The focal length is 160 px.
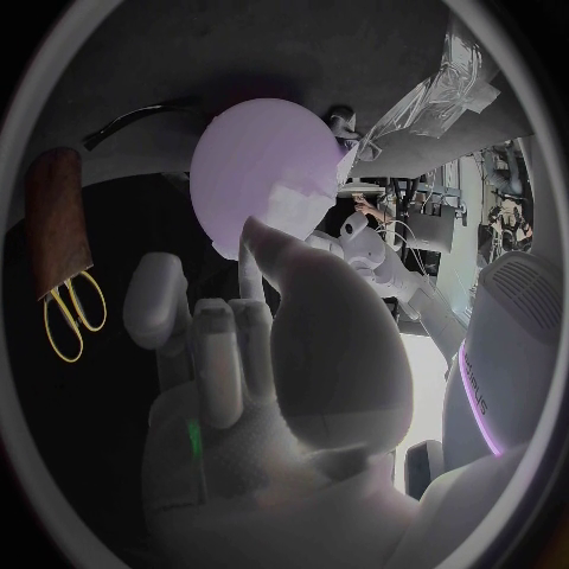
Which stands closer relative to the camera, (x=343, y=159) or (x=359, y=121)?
(x=343, y=159)

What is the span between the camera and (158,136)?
5.40 inches

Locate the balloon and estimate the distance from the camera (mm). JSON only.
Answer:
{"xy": [267, 165], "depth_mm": 127}

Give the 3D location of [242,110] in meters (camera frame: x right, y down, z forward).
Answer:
(-0.036, -0.130, 0.114)

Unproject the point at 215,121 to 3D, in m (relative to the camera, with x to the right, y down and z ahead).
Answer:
(-0.067, -0.133, 0.122)

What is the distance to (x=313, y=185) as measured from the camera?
13.9 centimetres

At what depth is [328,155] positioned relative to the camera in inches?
5.08

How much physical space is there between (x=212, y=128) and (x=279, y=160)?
0.247 ft

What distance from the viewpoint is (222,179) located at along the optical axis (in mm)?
135

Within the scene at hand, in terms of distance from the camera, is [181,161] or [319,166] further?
[181,161]

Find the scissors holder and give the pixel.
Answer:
(59,221)

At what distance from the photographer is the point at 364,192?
131.4 cm

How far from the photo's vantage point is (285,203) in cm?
14.4

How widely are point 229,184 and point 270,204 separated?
1.70 inches

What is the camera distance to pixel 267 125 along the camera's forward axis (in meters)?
0.12

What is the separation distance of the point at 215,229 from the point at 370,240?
0.29m

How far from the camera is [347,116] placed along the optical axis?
0.498 feet

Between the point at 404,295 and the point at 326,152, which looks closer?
the point at 326,152

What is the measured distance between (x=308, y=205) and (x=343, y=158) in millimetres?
52
